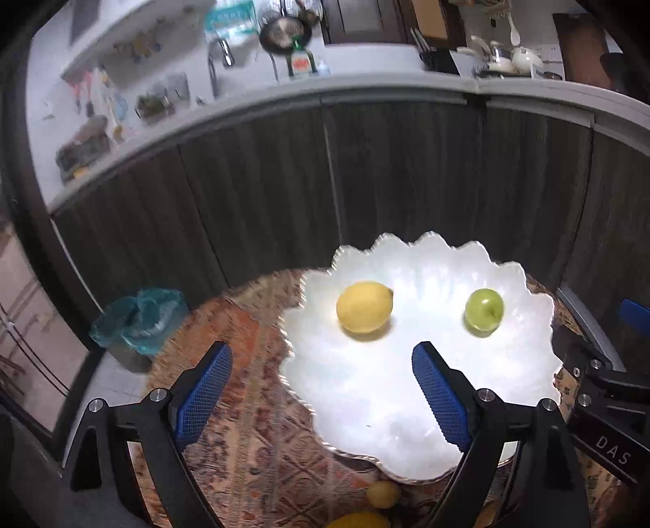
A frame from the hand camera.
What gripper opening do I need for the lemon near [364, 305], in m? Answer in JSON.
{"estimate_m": 0.059}
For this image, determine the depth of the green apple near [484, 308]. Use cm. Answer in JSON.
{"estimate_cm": 22.8}
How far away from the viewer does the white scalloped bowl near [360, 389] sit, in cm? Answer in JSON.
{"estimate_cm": 22.4}
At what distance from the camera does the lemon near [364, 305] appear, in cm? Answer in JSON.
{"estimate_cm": 25.1}
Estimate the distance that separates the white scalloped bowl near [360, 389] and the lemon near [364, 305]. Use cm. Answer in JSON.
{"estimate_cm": 8.5}
